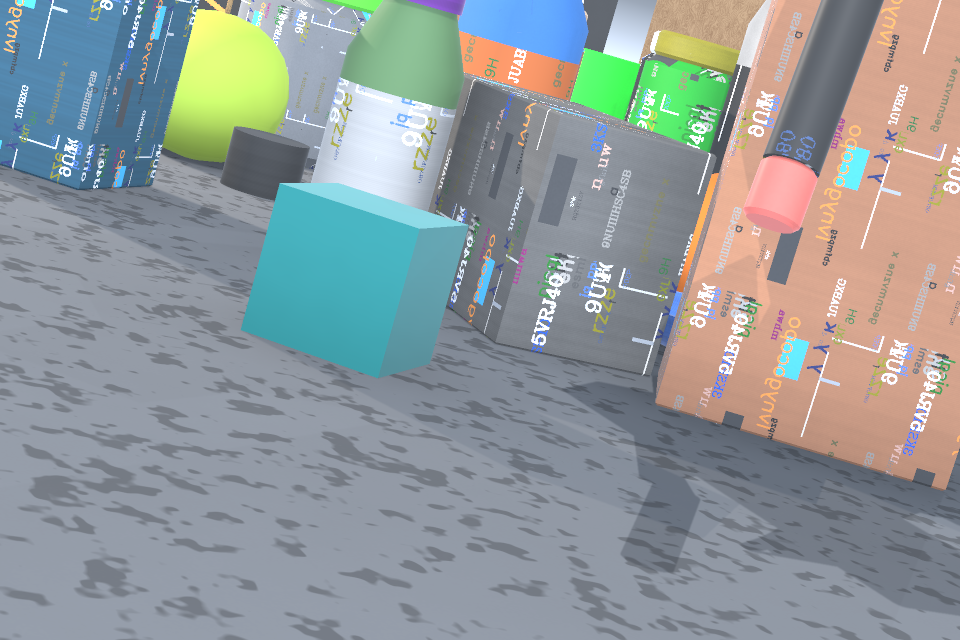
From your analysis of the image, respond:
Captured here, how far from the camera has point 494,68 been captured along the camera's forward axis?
33.03 inches

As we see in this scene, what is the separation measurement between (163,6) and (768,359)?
282 millimetres

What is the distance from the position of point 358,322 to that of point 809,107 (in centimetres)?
19.2

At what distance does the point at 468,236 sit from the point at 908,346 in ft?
0.544

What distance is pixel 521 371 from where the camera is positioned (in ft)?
1.969

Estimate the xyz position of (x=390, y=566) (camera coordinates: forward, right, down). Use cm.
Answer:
(36.2, -1.7, 4.7)

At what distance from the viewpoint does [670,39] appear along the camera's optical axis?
1096 millimetres

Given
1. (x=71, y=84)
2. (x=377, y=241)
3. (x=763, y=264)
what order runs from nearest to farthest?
(x=377, y=241) → (x=763, y=264) → (x=71, y=84)

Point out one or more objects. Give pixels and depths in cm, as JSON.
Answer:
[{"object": "box", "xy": [567, 224], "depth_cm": 63.3}, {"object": "cube", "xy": [353, 277], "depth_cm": 52.8}]

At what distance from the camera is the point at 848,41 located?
14.62 inches

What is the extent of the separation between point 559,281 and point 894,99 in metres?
0.127

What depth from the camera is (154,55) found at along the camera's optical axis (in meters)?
0.734

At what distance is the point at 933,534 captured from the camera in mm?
533

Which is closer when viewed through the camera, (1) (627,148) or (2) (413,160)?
(1) (627,148)

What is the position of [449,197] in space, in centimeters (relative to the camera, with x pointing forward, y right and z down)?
(70.3, -1.1, -4.6)

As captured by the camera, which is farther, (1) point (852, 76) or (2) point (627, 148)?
(2) point (627, 148)

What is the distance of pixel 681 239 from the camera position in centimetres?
64.8

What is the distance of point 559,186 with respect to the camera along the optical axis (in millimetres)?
628
